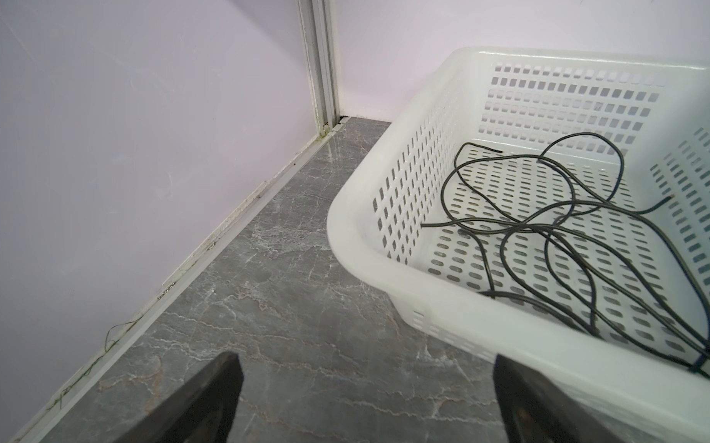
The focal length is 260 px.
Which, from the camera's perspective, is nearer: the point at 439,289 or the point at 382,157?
the point at 439,289

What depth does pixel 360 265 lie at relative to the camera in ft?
0.37

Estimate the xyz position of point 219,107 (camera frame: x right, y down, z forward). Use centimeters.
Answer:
(-15.4, -12.2, 29.9)

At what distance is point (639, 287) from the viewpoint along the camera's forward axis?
0.19m

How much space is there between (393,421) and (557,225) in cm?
20.8

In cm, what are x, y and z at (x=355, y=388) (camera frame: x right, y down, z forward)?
(0.0, 10.1, 16.9)

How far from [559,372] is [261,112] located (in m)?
0.39

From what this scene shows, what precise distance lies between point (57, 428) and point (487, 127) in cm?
45.2

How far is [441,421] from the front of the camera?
15.4 cm

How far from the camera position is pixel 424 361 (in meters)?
0.17

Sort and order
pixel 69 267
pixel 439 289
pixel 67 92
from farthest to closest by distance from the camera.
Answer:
pixel 69 267, pixel 67 92, pixel 439 289

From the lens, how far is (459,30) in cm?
34.6

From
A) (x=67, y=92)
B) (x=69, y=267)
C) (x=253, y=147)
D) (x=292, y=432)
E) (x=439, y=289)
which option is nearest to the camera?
(x=439, y=289)

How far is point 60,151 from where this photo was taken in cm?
19.4

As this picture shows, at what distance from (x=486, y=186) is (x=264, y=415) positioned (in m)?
0.28

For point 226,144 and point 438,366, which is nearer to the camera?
point 438,366

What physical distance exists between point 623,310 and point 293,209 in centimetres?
29.6

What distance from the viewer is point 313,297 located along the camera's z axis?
217mm

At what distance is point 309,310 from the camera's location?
0.21 meters

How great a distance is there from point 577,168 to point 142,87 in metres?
0.45

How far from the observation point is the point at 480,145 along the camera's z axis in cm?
33.1

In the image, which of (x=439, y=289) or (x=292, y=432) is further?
(x=292, y=432)

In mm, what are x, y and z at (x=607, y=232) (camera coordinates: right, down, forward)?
(231, 9, 231)
